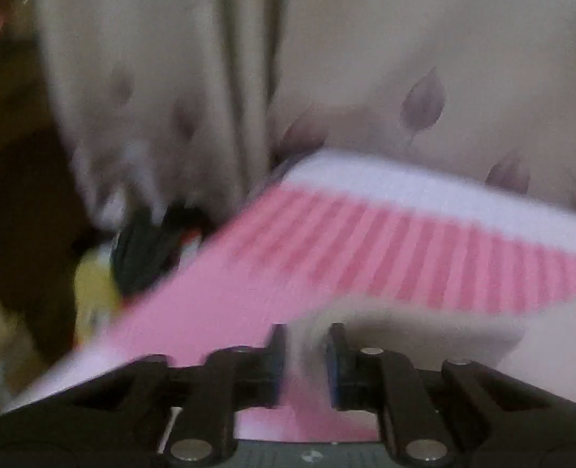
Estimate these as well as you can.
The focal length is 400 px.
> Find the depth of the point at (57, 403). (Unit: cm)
around 6.7 cm
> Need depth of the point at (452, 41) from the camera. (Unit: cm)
around 41.4 cm
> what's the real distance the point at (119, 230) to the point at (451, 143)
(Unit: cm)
around 60.9 cm
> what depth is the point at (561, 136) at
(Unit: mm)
around 402 mm
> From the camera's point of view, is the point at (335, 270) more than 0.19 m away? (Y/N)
Y
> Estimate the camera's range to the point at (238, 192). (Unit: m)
around 0.603 m
